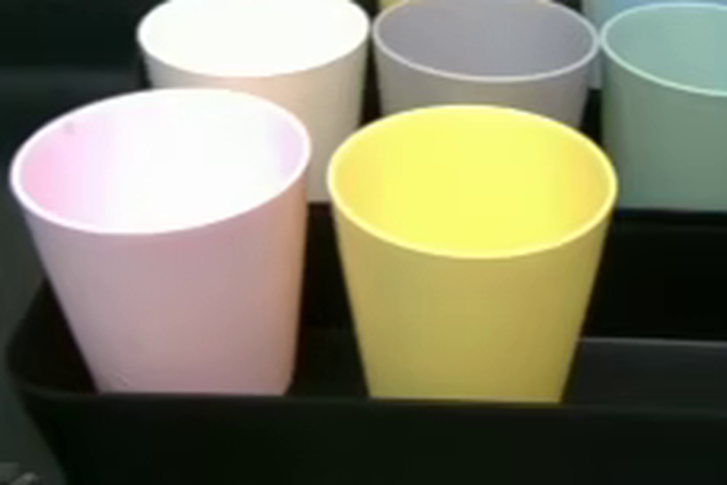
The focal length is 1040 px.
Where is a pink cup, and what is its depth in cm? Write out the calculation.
Location: (161, 177)
Endpoints: (161, 90), (161, 390)
Span in the image = 390 − 90 = 300 px
Actual span ≈ 8.6 cm
Distance = focal length × actual span ÷ span in the image = 1040 × 8.6 ÷ 300 = 29.8 cm
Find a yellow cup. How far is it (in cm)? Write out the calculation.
Location: (470, 183)
Endpoints: (471, 106), (471, 397)
Span in the image = 397 − 106 = 291 px
Actual span ≈ 8.2 cm
Distance = focal length × actual span ÷ span in the image = 1040 × 8.2 ÷ 291 = 29.3 cm
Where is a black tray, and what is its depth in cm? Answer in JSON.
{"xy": [706, 358], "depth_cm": 34.8}
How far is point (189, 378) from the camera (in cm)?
28.1
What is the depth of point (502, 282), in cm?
24.3
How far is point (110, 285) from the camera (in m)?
0.256
